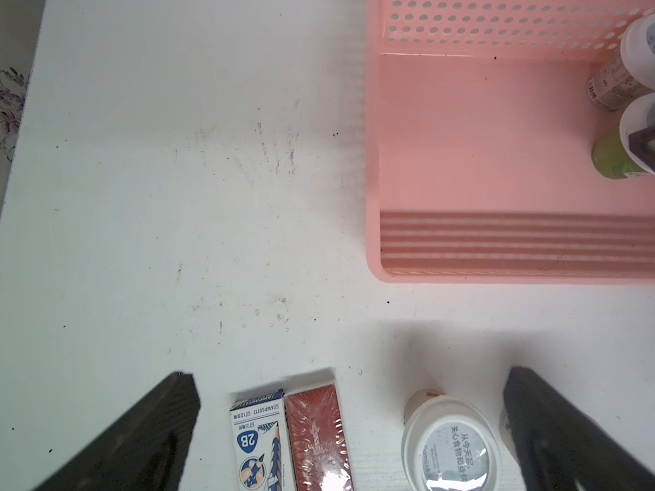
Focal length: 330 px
What forward advance puts the fingertips level with the pink basket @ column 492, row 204? Use a full sentence.
The remaining forward travel before the fingers are even with the pink basket is 24.5 centimetres.
Give me the fingertip distance to the yogurt cup @ column 450, row 452. Use a full sentence.
The yogurt cup @ column 450, row 452 sits 19.9 centimetres from the gripper's fingertips.
Should the hand be moved left or right to match up with the pink basket? Use a full sentence.
Relative to the gripper, the pink basket is on the right.
